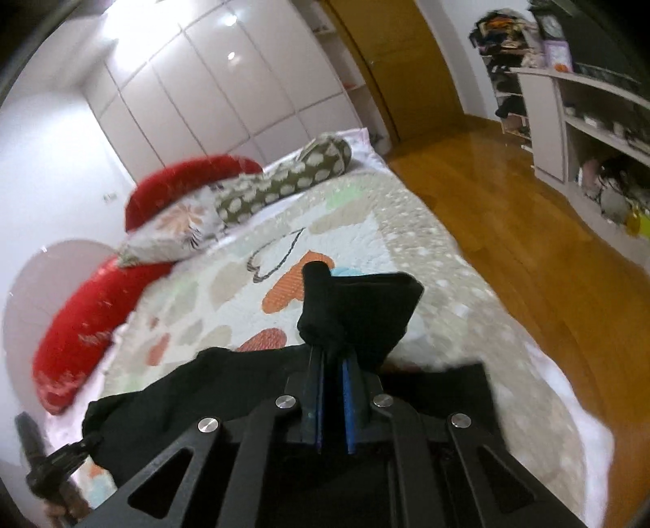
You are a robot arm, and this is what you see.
I want to know how far the point at x=263, y=468 is from the camera. I need it in cm. 4.7 cm.
Under 11 cm from the camera, the point at x=461, y=295? No.
Work out how far the point at x=214, y=260 is from the camera's viewpoint. I need it in cm. 57.7 cm.
Is the point at x=444, y=354 further away from the camera than the point at x=288, y=229? No.
